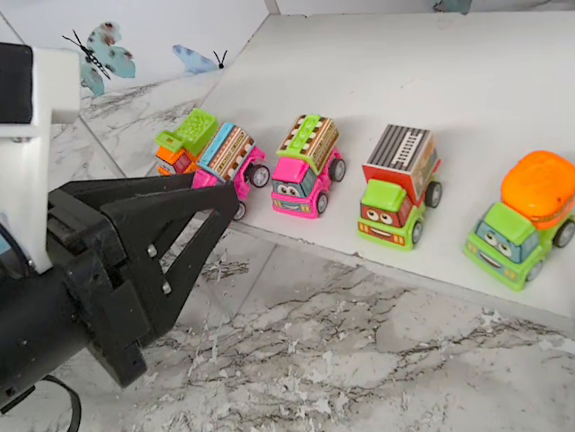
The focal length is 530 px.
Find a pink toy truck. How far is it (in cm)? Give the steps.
Position in the image: (310, 164)
Edges: (299, 216), (322, 117)
Size in the image = √((322 − 299)² + (216 − 117)²) = 102 px
Physical size ≈ 5.4 cm
Depth = focal length × physical size / size in the image = 530 × 5.4 / 102 = 28.1 cm
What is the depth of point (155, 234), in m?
0.241
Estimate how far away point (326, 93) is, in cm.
36.9
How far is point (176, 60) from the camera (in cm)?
76.2
